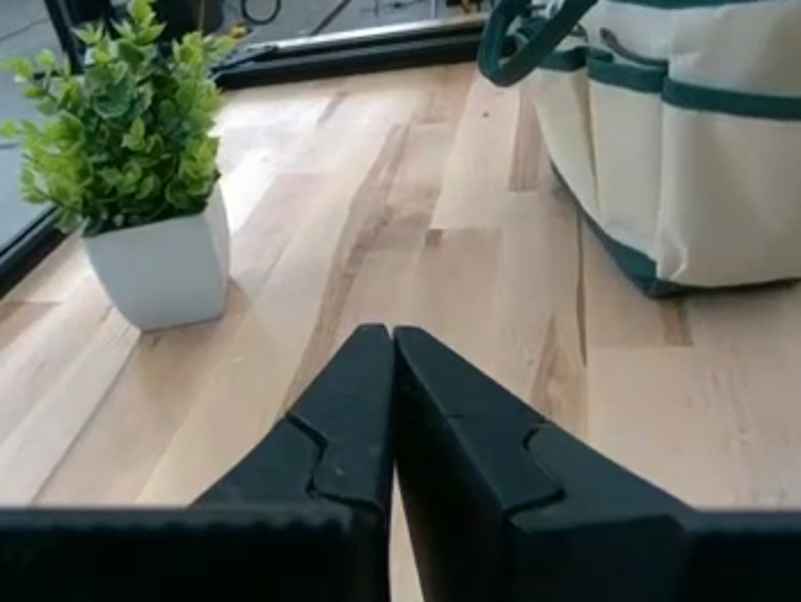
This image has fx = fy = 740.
- Based on the photo, which is farther from the gripper's fingertips: the small green potted plant or the gardening bag at (708, 58)?
- The small green potted plant
- Toward which side of the frame must the white pot at (159, 262) be moved to get to the gardening bag at (708, 58)? Say left or right.
- Right
- In the picture, does the path from the gardening bag at (708, 58) to the white pot at (159, 262) go down or up?
- Down
- moving the gripper 100 mm forward: do the fingertips end up past the white pot at (159, 262)?
- No
